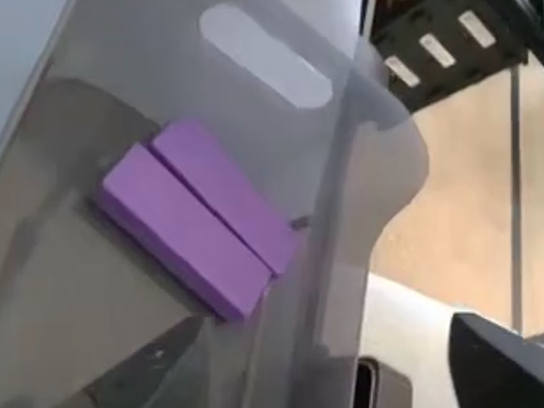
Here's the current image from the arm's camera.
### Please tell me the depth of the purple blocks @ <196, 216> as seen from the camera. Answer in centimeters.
22.0 cm or so.

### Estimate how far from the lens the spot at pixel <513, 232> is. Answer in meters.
Approximately 2.206 m.

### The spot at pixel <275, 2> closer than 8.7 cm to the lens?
nope

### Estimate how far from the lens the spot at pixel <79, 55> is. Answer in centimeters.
That's 22.7 cm.

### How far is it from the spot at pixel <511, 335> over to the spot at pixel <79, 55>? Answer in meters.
It comes to 0.195 m.

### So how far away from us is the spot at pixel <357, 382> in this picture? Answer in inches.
I'd say 8.4 in.

